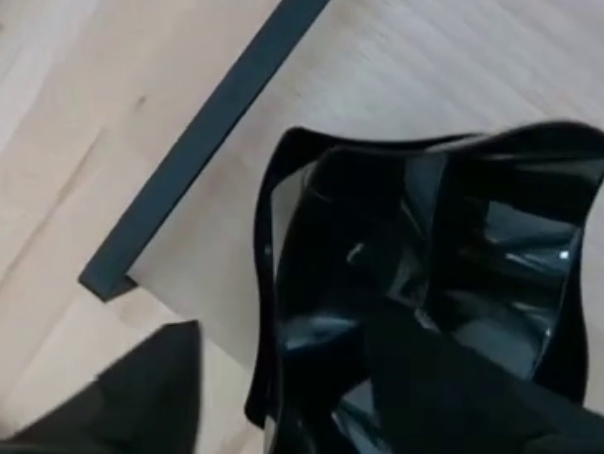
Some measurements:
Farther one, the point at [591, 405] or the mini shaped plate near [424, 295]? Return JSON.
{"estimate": "point at [591, 405]"}
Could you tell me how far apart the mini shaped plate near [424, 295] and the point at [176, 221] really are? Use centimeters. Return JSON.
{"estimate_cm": 9.0}
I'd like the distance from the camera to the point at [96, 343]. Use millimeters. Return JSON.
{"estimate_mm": 324}
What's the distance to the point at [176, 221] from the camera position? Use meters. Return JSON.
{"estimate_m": 0.181}
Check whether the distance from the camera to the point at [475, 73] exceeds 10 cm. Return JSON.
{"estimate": true}
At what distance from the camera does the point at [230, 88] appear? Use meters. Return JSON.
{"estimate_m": 0.150}
